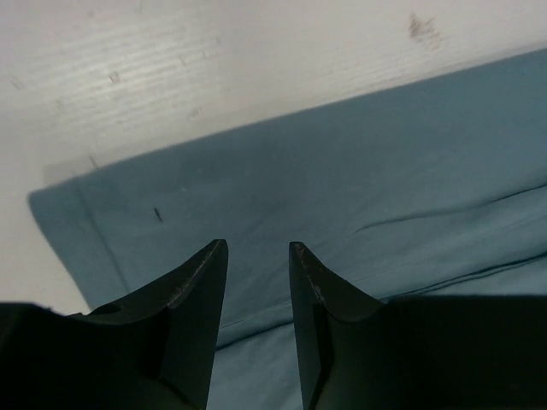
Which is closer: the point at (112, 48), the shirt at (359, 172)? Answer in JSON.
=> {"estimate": "point at (112, 48)"}
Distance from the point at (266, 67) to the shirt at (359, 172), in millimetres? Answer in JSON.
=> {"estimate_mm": 79}
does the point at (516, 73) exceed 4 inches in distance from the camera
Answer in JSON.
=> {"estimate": true}
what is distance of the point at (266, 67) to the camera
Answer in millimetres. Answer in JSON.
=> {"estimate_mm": 175}
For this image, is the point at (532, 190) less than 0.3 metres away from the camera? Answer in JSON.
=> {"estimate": true}
